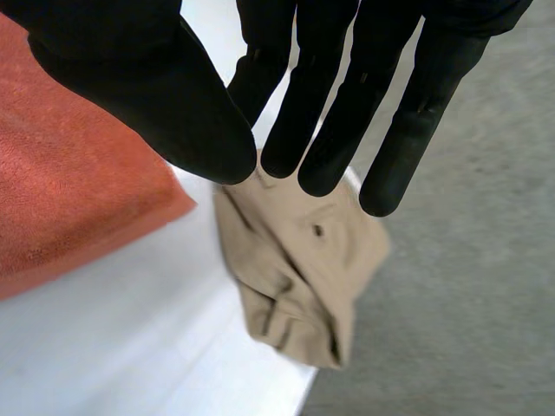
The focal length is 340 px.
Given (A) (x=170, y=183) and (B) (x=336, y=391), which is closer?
(A) (x=170, y=183)

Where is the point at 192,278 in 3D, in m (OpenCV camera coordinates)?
(-0.078, 0.070, 0.327)

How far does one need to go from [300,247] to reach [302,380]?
0.507ft

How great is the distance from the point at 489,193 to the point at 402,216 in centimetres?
16.5

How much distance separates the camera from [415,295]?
2.615ft

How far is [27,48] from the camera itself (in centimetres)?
29.6

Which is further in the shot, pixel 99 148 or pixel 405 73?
pixel 405 73

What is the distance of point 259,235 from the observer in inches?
13.84

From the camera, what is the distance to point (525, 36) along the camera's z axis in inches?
20.33

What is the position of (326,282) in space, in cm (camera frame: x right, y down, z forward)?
(5.2, 7.8, 34.6)

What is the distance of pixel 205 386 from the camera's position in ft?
0.96

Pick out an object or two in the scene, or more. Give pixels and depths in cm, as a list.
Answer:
- orange towel (61, 191): 27.0 cm

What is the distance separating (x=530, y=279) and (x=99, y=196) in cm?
76.7

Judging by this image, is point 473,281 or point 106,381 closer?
point 106,381

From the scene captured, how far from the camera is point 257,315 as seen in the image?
354 mm

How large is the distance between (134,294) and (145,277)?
0.055 ft

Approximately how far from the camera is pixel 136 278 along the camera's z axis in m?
0.29

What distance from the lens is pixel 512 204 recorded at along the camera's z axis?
2.037 feet
